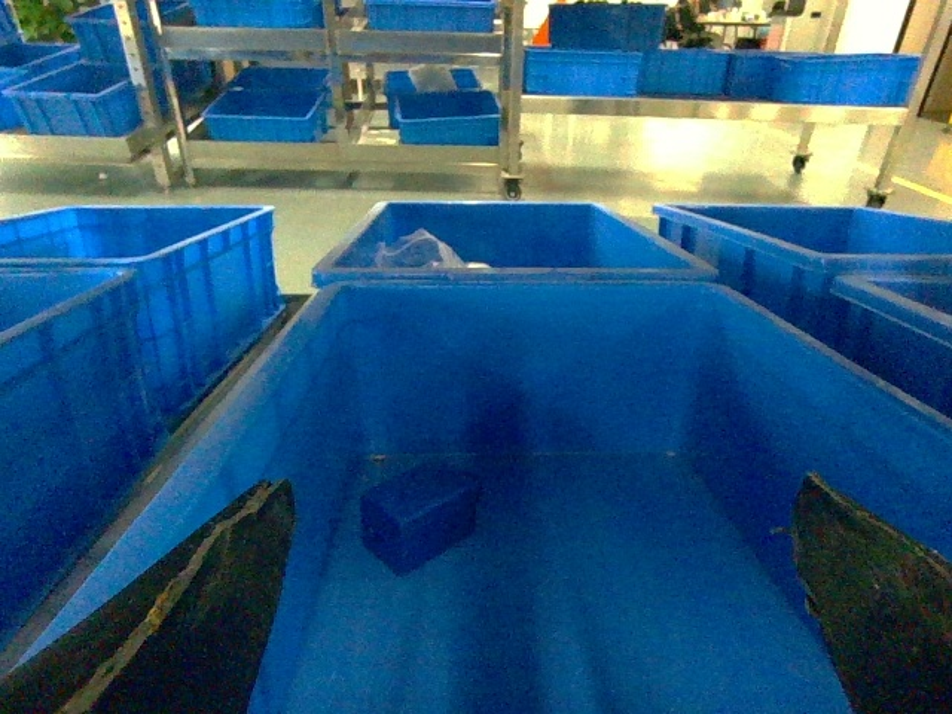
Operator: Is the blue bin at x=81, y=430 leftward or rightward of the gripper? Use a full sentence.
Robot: To bring the tool in line with the blue bin at x=81, y=430, nudge it left.
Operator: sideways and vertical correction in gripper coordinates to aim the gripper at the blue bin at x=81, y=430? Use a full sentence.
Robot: The in-plane displacement from the gripper axis to the blue bin at x=81, y=430 amounts to 0.297 m to the left and 0.182 m down.
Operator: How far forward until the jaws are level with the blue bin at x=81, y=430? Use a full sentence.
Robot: The axial distance from the jaws to the blue bin at x=81, y=430 is 0.272 m.
